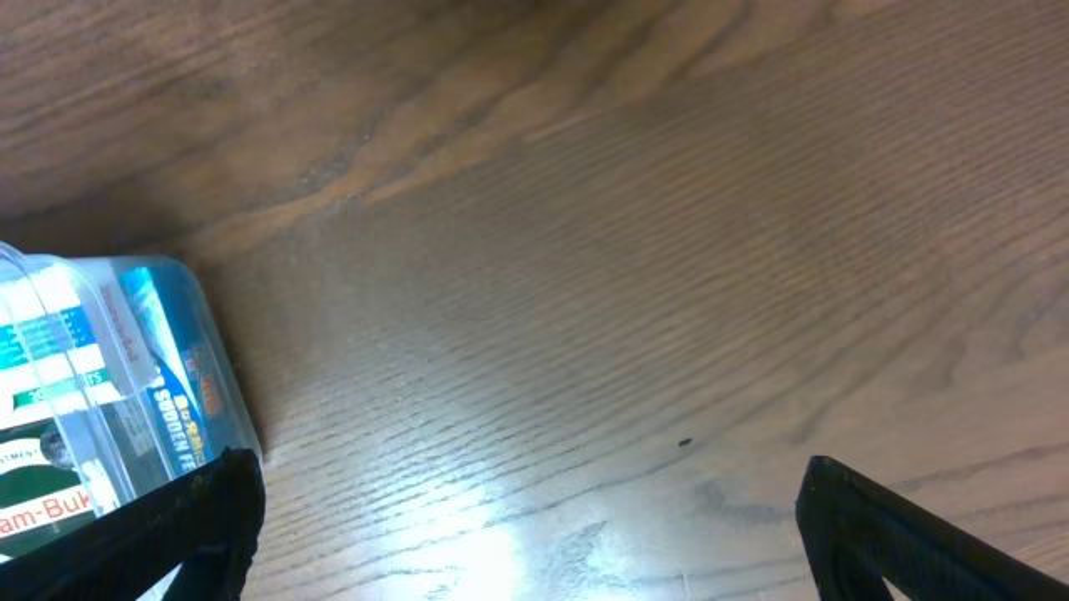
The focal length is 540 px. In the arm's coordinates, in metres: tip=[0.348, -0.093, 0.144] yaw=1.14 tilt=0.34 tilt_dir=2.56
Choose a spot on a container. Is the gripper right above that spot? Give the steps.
Container: at (121, 398)
Spot straight below the gripper: (513, 341)
Offset right in the image ~ -0.141 m
Offset up in the image ~ -0.011 m
Image right, in the arm's axes = (cos(yaw), sin(yaw)) = (cos(1.14), sin(1.14)) = (0.418, 0.909)
Image up, in the arm's axes = (-sin(yaw), cos(yaw)) = (-0.909, 0.418)
Move = offset right * image right + offset up * image up = -0.141 * (0.418, 0.909) + (-0.011) * (-0.909, 0.418) = (-0.049, -0.133) m
New position = tip + move = (0.348, -0.093) + (-0.049, -0.133) = (0.299, -0.226) m
Distance to move = sqrt((-0.049)**2 + (-0.133)**2) = 0.142 m
Lined up (within 0.02 m)? 0.142 >= 0.02, so no
